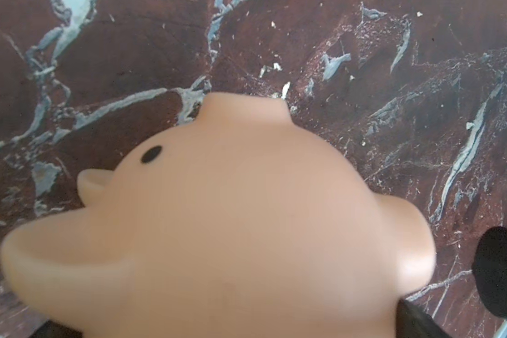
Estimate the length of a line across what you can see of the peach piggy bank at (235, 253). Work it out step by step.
Physical size ≈ 11.1 cm
Opposite edges: (0, 253), (434, 253)
Apparent size = 434 - 0 = 434 px
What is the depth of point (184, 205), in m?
0.072
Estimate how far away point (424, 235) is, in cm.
8.8
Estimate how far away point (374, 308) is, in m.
0.077
